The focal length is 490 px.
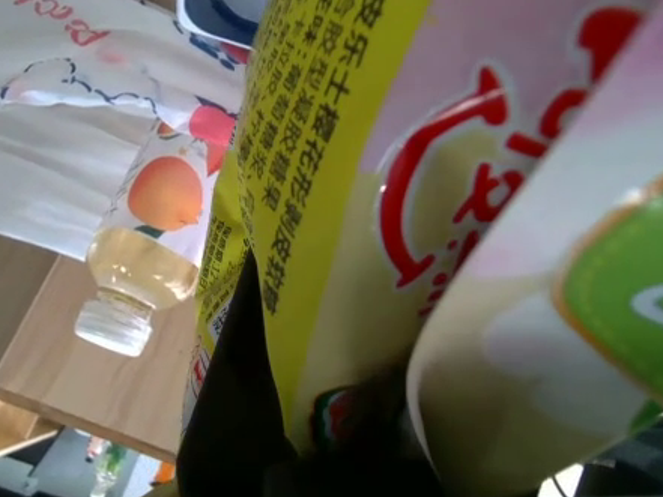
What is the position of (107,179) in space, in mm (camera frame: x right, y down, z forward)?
(-174, -54, 367)

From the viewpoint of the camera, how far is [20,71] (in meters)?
0.20

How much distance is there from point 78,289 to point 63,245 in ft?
1.21

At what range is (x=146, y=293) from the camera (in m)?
0.25

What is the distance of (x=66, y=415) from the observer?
0.64 meters

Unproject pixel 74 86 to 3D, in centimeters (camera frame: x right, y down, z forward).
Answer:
(-10.8, -6.8, 19.7)

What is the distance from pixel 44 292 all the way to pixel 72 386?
0.14 meters

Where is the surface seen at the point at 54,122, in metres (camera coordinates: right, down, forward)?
(-0.203, -0.093, 0.343)

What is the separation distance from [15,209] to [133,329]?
17.4 cm

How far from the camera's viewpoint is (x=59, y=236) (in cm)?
35.5

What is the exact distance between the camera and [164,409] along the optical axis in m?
0.70

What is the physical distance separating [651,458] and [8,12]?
2.018 feet

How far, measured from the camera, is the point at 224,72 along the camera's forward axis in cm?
23.7

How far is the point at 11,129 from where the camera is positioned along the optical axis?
33.2cm

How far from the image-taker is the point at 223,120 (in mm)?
219

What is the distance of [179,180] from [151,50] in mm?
71

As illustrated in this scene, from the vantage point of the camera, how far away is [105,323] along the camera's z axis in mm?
243
